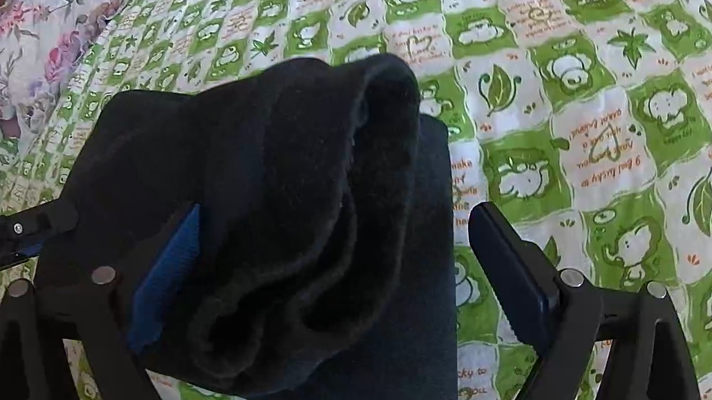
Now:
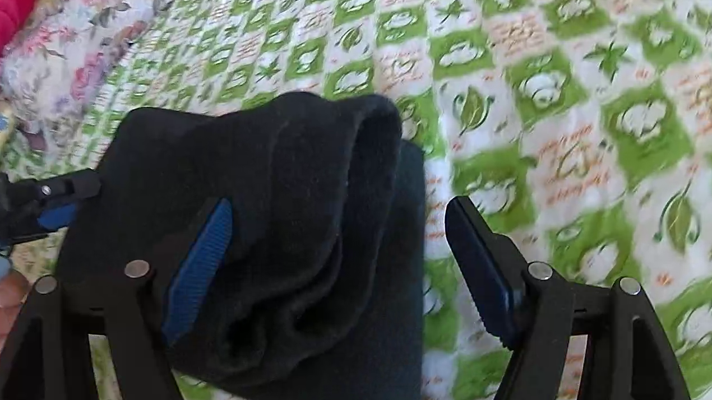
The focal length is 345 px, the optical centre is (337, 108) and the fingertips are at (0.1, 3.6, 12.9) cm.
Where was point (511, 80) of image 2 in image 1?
[537, 61]
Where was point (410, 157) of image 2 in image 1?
[432, 133]
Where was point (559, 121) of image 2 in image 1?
[588, 105]
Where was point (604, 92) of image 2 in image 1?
[629, 77]
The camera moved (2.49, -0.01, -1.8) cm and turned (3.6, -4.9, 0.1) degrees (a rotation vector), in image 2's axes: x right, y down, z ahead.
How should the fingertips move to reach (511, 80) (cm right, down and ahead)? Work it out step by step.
Match in image 1: (537, 61)
Lens distortion: too large to triangulate
Depth ≈ 17.0 cm
Right of the camera ≈ 9.5 cm
Down from the camera ≈ -1.5 cm
Offset = (right, down, depth) - fingertips = (9.5, -1.5, 17.0) - (0.1, 3.6, 12.9) = (9.4, -5.1, 4.1) cm
If I closed now, would that point be between the fingertips? no
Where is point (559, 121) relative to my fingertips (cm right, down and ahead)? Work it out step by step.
Match in image 1: (588, 105)
Lens distortion: too large to triangulate
Depth ≈ 14.0 cm
Right of the camera ≈ 10.6 cm
Down from the camera ≈ 0.6 cm
Offset = (right, down, depth) - fingertips = (10.6, 0.6, 14.0) - (0.1, 3.6, 12.9) = (10.5, -3.0, 1.1) cm
If I closed now, would that point be between the fingertips? no
